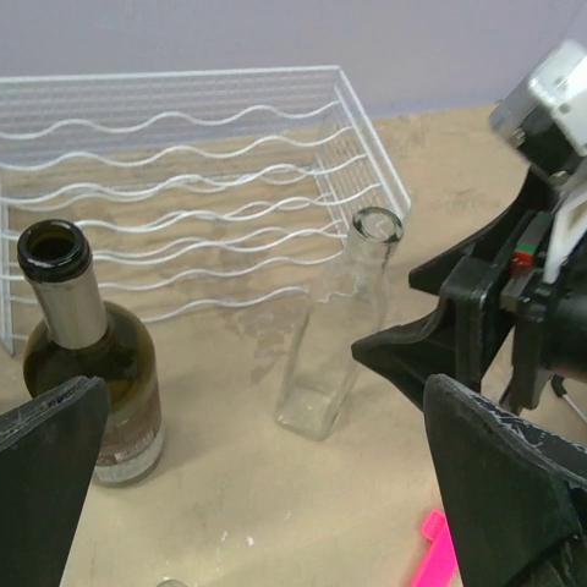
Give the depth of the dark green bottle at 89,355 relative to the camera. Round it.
27 centimetres
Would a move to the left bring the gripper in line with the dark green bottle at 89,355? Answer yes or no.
yes
